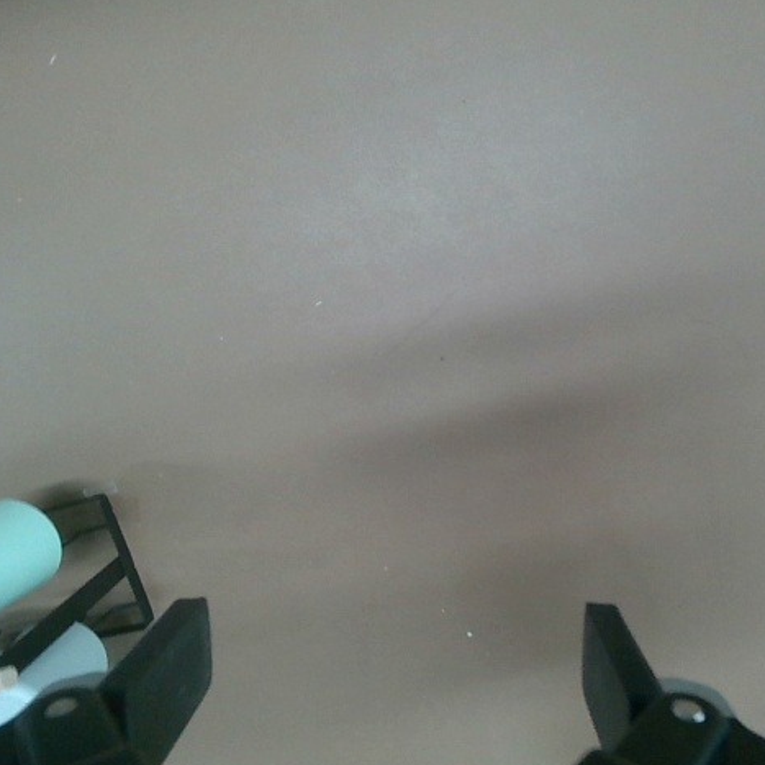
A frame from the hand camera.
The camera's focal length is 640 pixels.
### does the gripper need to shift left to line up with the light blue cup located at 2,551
yes

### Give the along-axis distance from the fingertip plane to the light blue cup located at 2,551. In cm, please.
27.4 centimetres

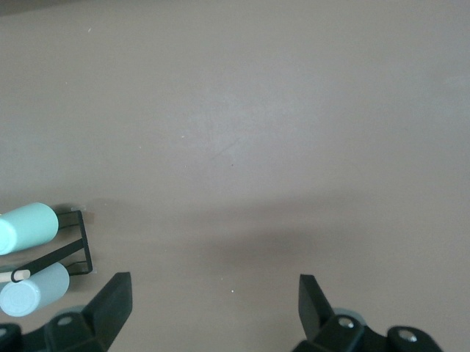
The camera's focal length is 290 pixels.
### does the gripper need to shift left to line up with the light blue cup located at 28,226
yes

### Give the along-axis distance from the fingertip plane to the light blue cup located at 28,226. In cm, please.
28.1 centimetres

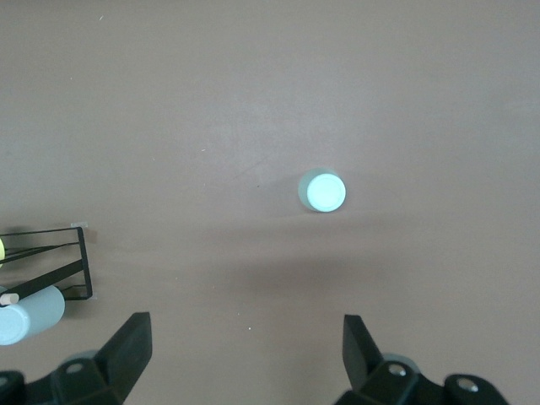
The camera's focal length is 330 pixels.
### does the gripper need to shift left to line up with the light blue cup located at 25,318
yes

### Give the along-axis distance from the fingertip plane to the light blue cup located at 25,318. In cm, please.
26.3 centimetres

